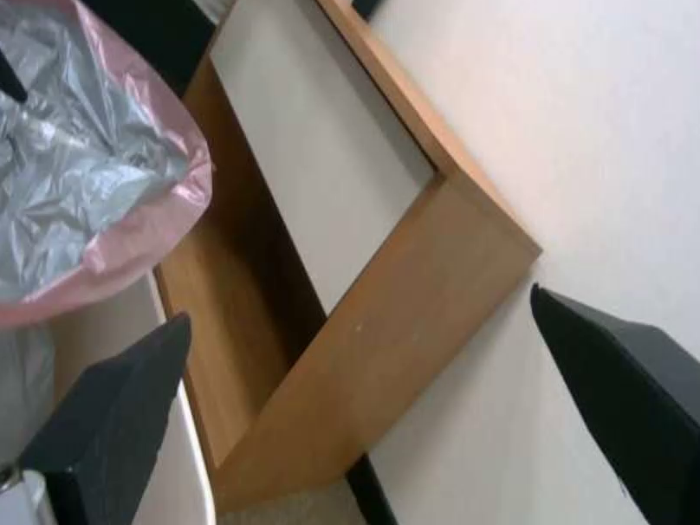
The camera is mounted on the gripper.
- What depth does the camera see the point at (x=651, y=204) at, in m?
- 0.565 meters or so.
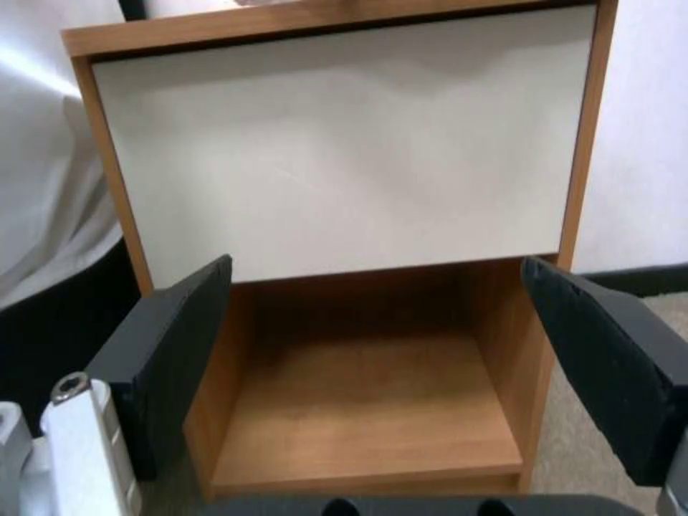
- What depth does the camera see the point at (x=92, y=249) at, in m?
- 0.348 meters or so.
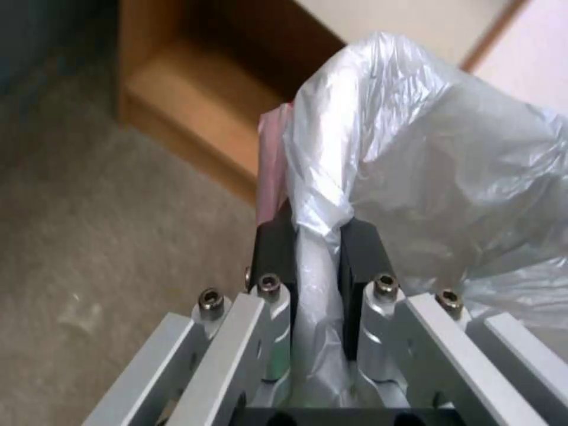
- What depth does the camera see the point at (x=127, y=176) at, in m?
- 0.450 meters or so.
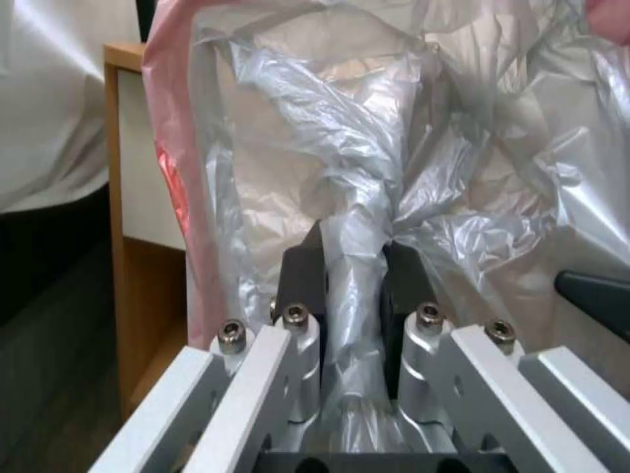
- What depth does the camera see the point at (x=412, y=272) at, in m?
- 0.111 meters or so.
